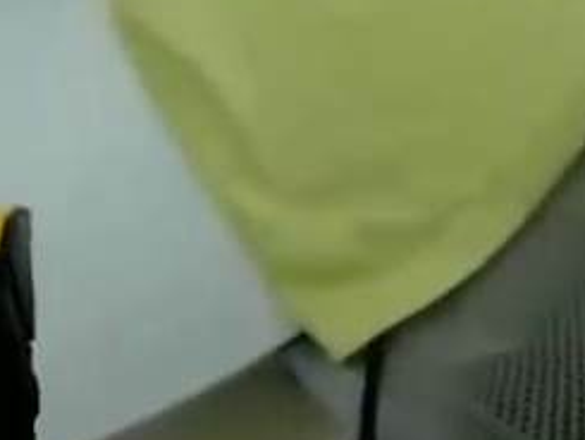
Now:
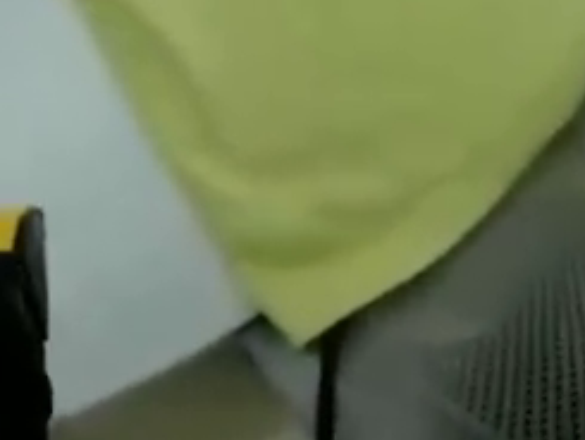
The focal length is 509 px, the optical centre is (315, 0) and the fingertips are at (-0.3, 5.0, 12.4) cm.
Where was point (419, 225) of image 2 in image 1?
[450, 245]
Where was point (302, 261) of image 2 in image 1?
[340, 280]
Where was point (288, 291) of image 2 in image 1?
[328, 309]
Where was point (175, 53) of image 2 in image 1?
[216, 94]
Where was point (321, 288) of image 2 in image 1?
[359, 305]
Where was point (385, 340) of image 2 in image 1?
[423, 355]
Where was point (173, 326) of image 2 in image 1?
[218, 345]
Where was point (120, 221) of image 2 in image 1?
[164, 247]
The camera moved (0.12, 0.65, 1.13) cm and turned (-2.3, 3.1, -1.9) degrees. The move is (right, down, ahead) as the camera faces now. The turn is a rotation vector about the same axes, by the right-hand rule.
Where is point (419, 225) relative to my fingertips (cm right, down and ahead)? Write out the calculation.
Match in image 1: (450, 245)
Lens distortion: too large to triangulate
Depth ≈ 18.4 cm
Right of the camera ≈ 4.1 cm
Down from the camera ≈ 8.9 cm
From the fingertips = (right, down, depth) - fingertips = (4.1, 8.9, 18.4) - (-0.3, 5.0, 12.4) = (4.4, 3.9, 6.0) cm
If I closed now, would that point be between the fingertips? no
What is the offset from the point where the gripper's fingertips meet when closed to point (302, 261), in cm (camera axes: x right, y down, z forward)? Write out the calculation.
Match in image 1: (340, 280)
Lens distortion: too large to triangulate
Depth ≈ 16.7 cm
Right of the camera ≈ -0.5 cm
Down from the camera ≈ 9.5 cm
From the fingertips = (right, down, depth) - fingertips = (-0.5, 9.5, 16.7) - (-0.3, 5.0, 12.4) = (-0.2, 4.5, 4.3) cm
If I closed now, would that point be between the fingertips? no
